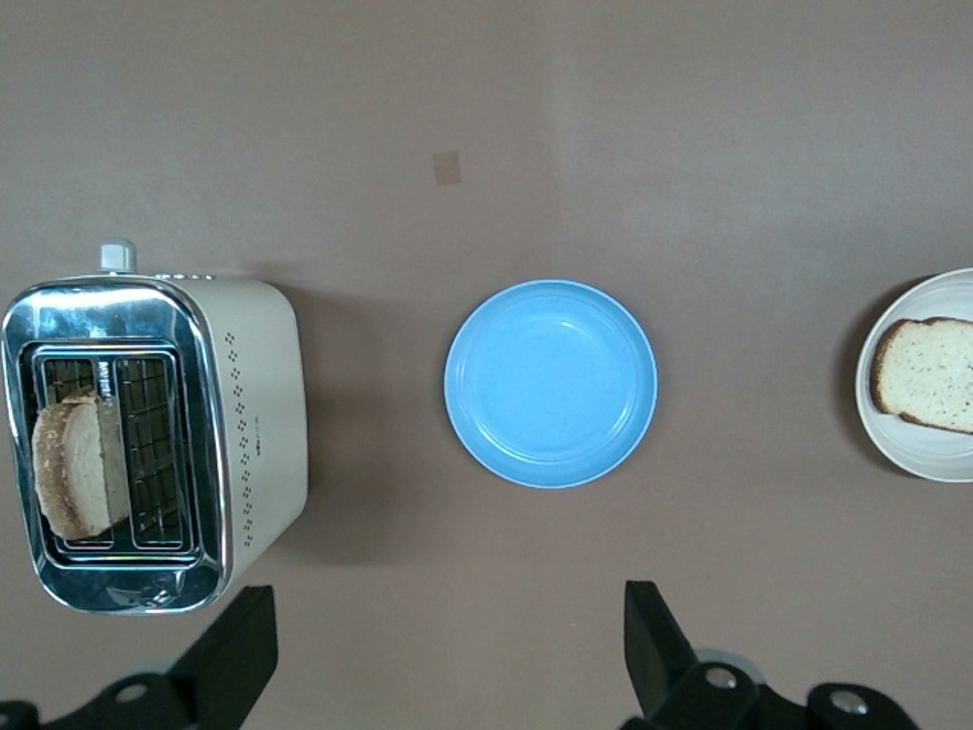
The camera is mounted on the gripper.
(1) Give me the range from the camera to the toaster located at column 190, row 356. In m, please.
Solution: About 0.40 meters.
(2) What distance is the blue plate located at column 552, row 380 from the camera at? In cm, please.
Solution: The camera is 57 centimeters from the blue plate located at column 552, row 380.
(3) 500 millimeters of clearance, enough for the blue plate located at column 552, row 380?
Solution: yes
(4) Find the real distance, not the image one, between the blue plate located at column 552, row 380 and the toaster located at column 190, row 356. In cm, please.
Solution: Close to 31 centimeters.
